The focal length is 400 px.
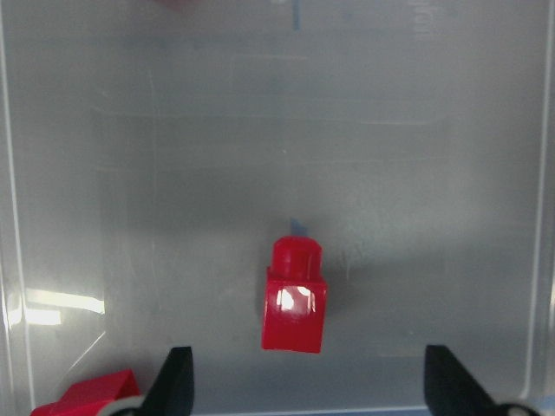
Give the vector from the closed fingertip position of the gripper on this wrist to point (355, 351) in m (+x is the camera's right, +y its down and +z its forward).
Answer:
(0.035, 0.031, 0.090)

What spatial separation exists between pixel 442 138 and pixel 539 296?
0.119m

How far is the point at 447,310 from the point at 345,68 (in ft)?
0.525

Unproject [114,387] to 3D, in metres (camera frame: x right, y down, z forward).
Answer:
(-0.093, 0.100, 0.222)

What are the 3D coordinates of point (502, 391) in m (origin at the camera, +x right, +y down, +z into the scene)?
(0.143, 0.119, 0.258)

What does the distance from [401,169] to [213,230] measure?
0.116m

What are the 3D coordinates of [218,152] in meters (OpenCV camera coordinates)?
(-0.036, -0.032, 0.231)

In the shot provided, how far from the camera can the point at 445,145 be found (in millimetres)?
236

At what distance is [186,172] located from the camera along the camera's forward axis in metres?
0.232

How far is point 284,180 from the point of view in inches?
9.25

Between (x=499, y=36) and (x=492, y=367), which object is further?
(x=492, y=367)

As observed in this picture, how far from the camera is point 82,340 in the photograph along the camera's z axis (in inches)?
9.49

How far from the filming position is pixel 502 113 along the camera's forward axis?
0.774 feet

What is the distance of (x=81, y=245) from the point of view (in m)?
0.234

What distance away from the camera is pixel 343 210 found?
0.783 ft

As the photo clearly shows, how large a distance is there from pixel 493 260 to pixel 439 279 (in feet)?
0.117

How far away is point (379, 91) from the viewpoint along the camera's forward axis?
0.758 feet

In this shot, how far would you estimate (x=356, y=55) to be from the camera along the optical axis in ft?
0.748

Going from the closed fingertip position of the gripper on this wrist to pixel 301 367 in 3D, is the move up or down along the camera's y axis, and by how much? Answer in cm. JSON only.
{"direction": "down", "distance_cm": 4.1}

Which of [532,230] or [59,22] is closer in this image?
[59,22]

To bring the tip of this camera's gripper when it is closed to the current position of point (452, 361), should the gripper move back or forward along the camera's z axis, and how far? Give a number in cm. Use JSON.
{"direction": "back", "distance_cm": 2.9}

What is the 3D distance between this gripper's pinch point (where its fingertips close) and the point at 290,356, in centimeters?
9.5

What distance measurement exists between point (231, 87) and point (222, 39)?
0.026 meters

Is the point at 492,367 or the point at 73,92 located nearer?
the point at 73,92

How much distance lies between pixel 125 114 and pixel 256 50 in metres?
0.082
